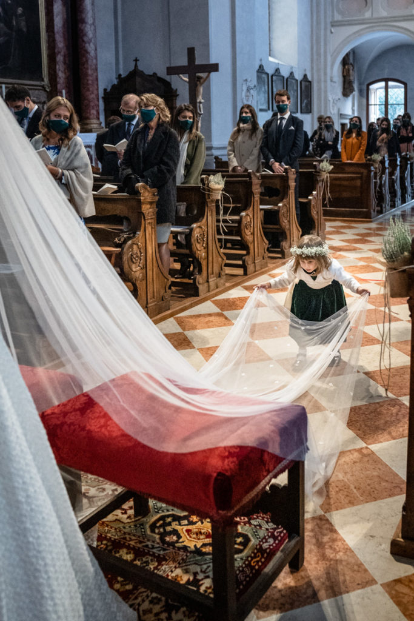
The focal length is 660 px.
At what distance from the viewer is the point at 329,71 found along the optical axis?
57.2ft

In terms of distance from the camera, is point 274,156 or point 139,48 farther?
point 139,48

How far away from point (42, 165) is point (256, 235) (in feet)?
16.0

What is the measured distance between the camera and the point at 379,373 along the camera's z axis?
383 cm

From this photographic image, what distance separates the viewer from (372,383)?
3684 mm

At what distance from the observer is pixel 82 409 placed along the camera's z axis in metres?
2.00

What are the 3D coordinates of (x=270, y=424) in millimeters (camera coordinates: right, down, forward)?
(179, 324, 1874)

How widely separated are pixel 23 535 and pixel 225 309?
394 cm

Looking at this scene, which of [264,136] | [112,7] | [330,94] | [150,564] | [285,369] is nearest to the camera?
[150,564]

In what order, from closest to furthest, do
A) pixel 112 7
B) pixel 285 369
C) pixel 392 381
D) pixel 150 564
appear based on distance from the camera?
pixel 150 564 < pixel 285 369 < pixel 392 381 < pixel 112 7

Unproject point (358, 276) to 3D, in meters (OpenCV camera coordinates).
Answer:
(1.47, -0.33, 6.41)

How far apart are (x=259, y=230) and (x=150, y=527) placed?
4692 millimetres

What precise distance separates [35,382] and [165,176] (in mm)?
3381

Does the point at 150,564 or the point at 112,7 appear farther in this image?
the point at 112,7

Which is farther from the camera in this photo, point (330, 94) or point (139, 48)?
point (330, 94)

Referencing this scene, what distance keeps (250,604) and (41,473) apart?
0.72 meters

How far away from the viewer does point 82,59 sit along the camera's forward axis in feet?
34.8

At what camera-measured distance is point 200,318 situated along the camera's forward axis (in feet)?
16.6

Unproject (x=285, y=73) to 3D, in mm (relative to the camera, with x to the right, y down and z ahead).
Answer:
(1865, -5618, 15625)

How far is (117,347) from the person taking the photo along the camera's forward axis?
2088 millimetres

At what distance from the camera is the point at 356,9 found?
16953 millimetres

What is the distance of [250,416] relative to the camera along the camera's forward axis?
1915mm

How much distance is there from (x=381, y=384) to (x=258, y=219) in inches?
132
